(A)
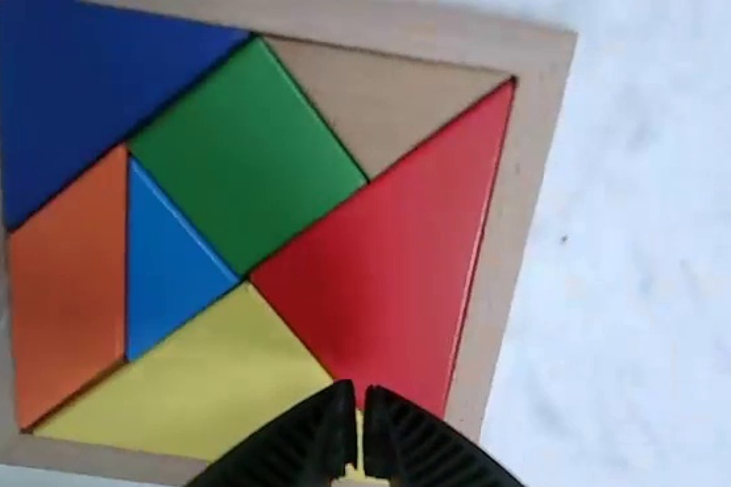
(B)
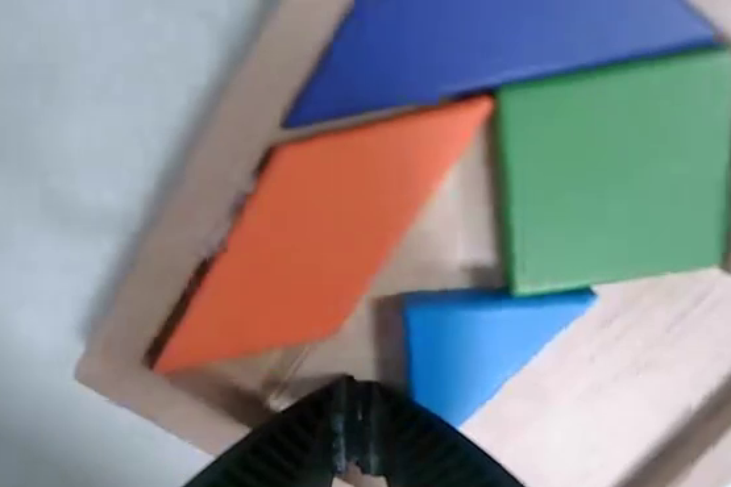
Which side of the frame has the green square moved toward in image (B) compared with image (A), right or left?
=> right
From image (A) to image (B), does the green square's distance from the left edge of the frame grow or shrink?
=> grow
